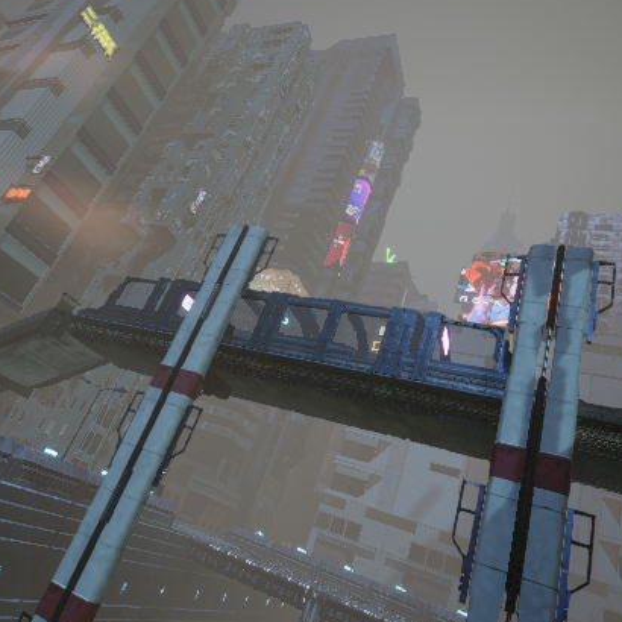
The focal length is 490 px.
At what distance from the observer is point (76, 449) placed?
48.6m

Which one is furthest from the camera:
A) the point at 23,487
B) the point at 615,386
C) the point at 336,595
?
the point at 615,386

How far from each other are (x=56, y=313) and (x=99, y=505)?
12910mm

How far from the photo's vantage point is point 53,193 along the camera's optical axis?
46040 millimetres

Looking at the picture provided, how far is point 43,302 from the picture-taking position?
61.3 metres

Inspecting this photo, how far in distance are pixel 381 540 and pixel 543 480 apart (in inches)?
2731

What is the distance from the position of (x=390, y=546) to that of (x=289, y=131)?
67.8 m

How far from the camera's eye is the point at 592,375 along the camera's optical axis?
3147 inches

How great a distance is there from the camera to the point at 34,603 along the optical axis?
98.8 feet

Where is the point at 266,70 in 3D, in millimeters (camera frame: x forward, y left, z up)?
(75350, 7002, 37137)

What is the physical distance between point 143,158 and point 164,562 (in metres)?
51.5

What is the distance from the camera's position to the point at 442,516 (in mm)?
75646

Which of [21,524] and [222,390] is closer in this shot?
[222,390]

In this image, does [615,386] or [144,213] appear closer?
[144,213]

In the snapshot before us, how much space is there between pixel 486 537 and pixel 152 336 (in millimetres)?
17435

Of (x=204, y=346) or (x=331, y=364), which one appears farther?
(x=204, y=346)

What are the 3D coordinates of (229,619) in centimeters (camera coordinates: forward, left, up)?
(5309, 903, -3414)

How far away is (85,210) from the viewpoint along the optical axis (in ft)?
162

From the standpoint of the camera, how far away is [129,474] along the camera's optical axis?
19.2 meters

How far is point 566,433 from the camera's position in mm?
15066

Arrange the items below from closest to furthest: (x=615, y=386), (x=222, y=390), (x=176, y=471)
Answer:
1. (x=222, y=390)
2. (x=176, y=471)
3. (x=615, y=386)

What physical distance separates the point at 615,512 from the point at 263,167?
7128 cm

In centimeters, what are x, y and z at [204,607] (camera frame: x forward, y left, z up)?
(4833, 1082, -2988)
